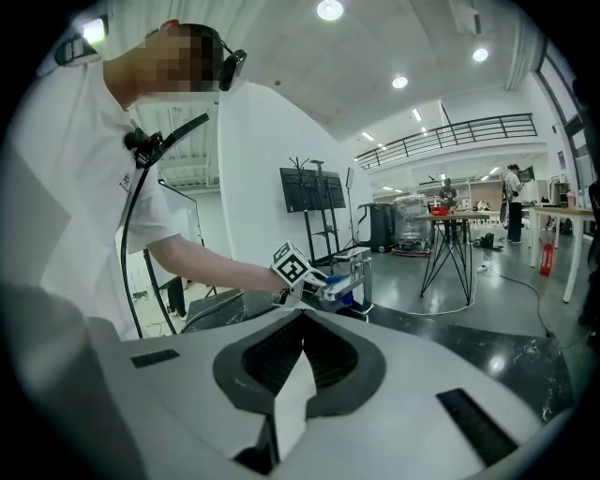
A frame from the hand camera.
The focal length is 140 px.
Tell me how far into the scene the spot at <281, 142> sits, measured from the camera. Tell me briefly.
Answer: 2.11 metres or so.
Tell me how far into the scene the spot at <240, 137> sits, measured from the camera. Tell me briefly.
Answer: 0.92 metres or so.
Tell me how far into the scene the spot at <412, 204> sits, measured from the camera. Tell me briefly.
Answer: 2.00 metres or so.
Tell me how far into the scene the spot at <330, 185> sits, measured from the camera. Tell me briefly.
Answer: 2.30 metres or so.
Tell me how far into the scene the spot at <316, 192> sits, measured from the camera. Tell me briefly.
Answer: 2.19 metres or so.
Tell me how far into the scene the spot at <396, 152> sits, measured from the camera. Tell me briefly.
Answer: 4.77 metres or so.
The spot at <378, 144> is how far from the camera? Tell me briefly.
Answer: About 6.19 metres.
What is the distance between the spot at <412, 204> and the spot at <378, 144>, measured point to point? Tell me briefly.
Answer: Around 6.60 metres, point to point.
